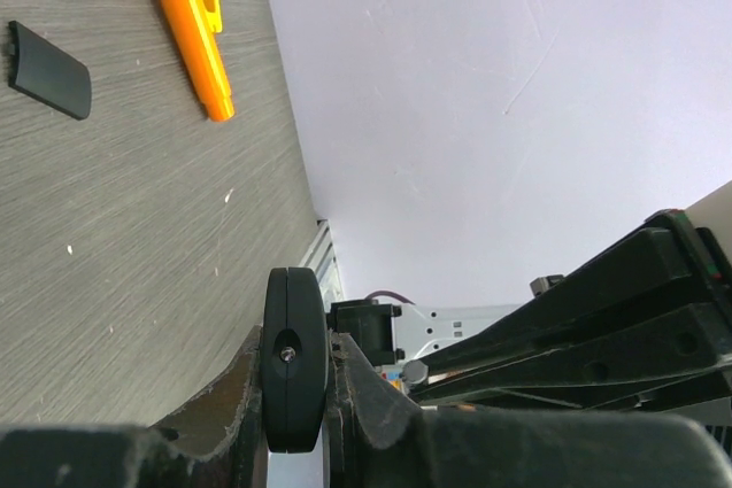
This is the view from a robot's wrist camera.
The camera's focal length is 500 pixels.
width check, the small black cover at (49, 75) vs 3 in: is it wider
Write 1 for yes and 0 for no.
0

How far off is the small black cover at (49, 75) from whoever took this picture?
Roughly 296 mm.

